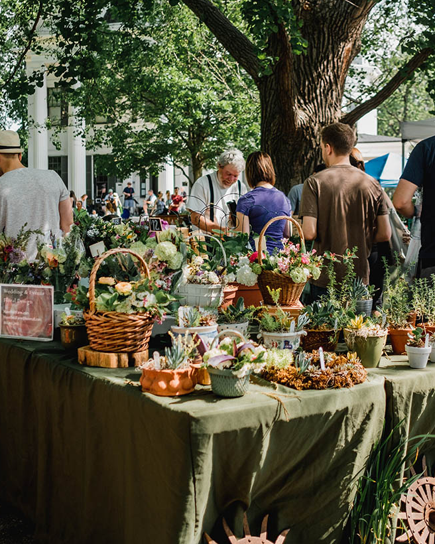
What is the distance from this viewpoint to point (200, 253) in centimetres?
310

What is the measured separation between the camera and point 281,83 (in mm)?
5985

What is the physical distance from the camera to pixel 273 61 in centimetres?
570

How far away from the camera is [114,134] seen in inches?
744

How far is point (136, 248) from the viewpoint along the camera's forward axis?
2901 mm

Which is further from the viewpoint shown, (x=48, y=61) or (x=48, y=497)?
(x=48, y=61)

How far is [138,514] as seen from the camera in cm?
213

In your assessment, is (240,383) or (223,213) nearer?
(240,383)

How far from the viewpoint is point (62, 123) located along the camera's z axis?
16447mm

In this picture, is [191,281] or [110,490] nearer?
[110,490]

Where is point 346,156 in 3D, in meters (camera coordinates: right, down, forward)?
(0.69, -0.61, 3.65)

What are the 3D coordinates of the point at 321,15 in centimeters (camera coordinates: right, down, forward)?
(96, -235, 632)

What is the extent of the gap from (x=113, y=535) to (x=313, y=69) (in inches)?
202

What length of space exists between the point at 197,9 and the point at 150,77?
1019 centimetres

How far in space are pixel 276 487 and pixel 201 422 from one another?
0.49 meters

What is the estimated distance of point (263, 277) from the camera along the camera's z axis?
2.93 m

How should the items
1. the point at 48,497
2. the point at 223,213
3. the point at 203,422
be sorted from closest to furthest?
the point at 203,422 < the point at 48,497 < the point at 223,213

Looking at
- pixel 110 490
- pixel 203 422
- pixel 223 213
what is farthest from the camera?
pixel 223 213

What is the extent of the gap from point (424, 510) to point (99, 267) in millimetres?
1606

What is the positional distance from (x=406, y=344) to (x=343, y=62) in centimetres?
436

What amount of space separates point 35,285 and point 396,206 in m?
1.75

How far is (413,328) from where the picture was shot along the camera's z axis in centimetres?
289

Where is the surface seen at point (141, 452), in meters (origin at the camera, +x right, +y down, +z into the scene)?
(-0.24, 0.57, 2.14)
